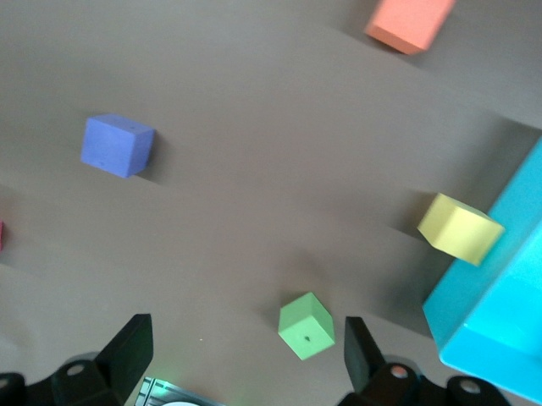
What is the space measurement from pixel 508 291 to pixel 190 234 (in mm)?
489

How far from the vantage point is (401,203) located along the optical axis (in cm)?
46.2

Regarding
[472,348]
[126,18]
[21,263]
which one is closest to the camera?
[126,18]

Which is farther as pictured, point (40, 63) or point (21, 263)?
point (21, 263)

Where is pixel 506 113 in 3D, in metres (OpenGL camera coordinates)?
(0.296, 0.115, -0.412)

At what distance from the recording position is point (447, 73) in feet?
1.32

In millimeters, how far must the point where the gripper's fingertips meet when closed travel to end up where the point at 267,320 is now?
404

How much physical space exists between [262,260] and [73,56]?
38.6 cm

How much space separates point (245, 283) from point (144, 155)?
24.7 centimetres

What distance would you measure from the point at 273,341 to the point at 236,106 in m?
0.39

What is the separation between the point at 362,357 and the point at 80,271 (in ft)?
1.82

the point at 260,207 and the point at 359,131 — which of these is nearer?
the point at 359,131

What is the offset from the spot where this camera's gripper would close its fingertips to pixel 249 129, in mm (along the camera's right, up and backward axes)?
(-21, 161, -281)

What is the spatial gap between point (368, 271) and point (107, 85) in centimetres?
45.9

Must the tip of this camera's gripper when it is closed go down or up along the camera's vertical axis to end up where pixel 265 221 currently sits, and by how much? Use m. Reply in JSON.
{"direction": "up", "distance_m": 0.035}

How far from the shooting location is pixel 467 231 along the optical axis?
40.5cm

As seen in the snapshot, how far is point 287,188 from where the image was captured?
1.533ft

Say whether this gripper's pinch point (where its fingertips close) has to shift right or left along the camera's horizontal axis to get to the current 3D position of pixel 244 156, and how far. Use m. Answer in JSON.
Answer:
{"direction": "left", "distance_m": 0.029}

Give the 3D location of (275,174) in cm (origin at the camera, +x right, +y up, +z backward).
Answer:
(0.4, 4.2, -46.2)

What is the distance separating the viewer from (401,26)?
0.34 meters

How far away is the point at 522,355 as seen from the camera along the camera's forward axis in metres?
0.51

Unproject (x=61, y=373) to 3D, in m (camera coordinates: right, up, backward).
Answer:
(-0.067, -0.054, -0.103)

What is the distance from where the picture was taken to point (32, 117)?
46.3cm

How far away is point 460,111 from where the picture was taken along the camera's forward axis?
1.363 ft

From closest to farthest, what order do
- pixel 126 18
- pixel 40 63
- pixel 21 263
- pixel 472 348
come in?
1. pixel 126 18
2. pixel 40 63
3. pixel 472 348
4. pixel 21 263

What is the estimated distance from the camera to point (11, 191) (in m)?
0.50
